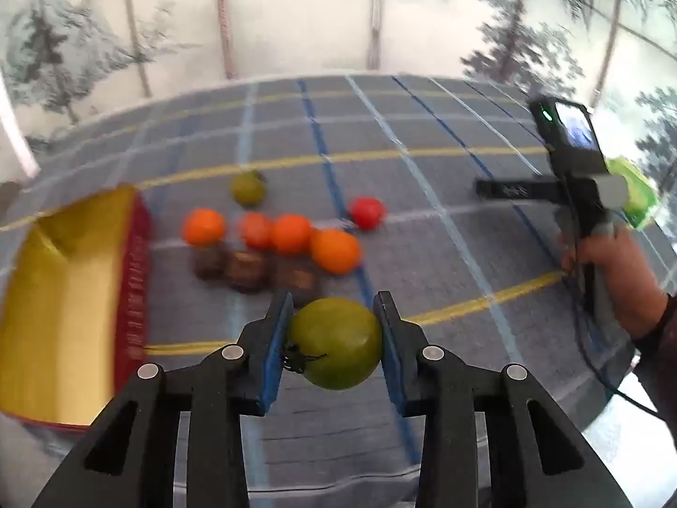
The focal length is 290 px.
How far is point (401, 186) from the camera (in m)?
0.310
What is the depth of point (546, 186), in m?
0.199
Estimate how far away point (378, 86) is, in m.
0.539
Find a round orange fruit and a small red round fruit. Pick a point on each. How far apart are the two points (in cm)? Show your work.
Round orange fruit: pixel (292, 230), depth: about 22.5 cm
Small red round fruit: pixel (367, 211), depth: about 25.1 cm
Gap across the image: about 6.4 cm
Depth gap = 25.1 - 22.5 = 2.6 cm
Distance = sqrt(gap across the image^2 + depth gap^2) = sqrt(6.4^2 + 2.6^2) = 6.9 cm
